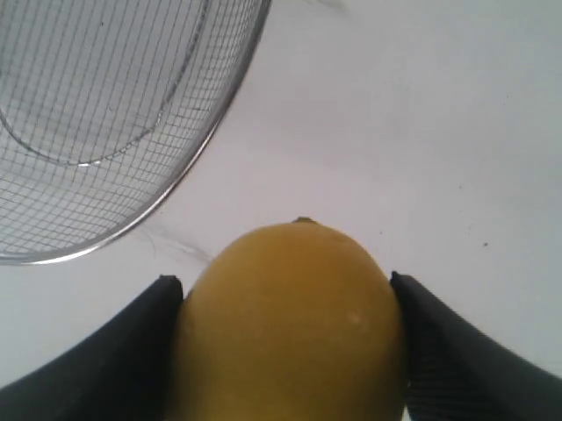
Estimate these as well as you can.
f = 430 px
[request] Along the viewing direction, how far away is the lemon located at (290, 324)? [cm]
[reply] 8.6 cm
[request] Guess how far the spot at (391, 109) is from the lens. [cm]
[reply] 27.7 cm
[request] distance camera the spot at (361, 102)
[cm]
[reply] 27.7 cm
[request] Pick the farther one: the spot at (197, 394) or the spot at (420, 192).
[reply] The spot at (420, 192)
